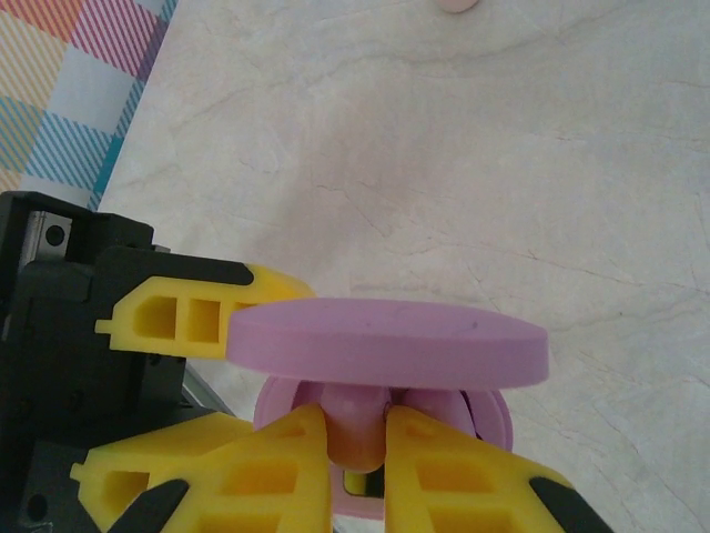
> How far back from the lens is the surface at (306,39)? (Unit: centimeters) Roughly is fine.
42 cm, roughly.
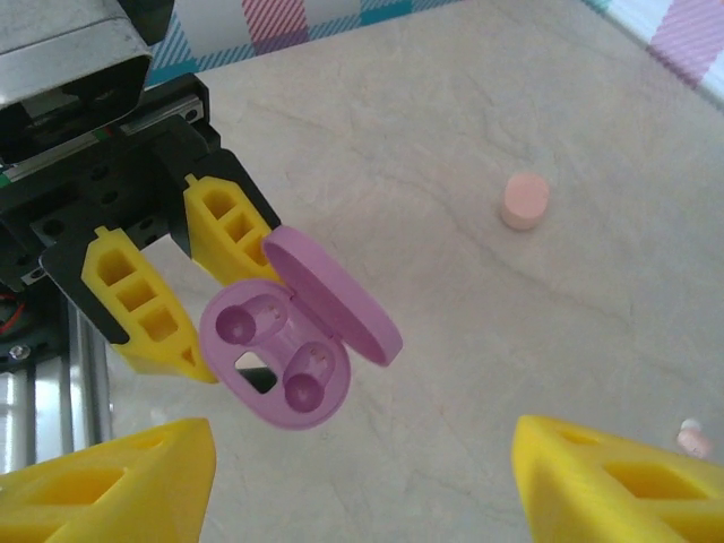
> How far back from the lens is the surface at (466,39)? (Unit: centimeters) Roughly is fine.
61 cm, roughly.
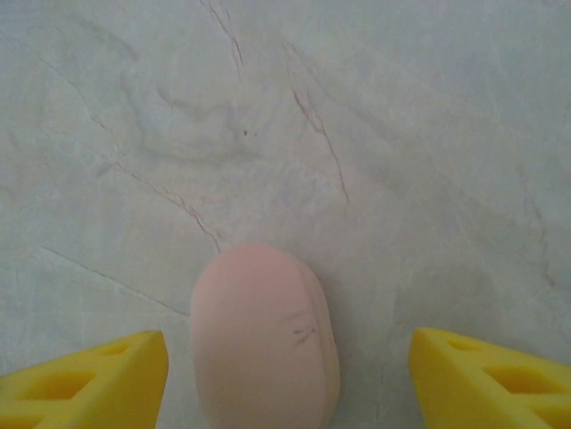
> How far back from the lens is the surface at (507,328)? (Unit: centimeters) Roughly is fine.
10 cm, roughly.
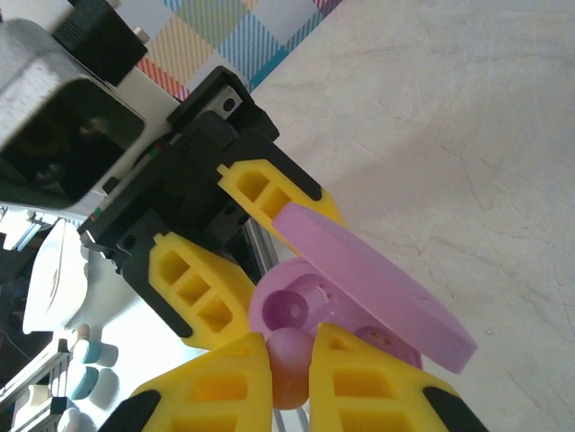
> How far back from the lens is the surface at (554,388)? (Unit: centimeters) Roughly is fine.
24 cm, roughly.
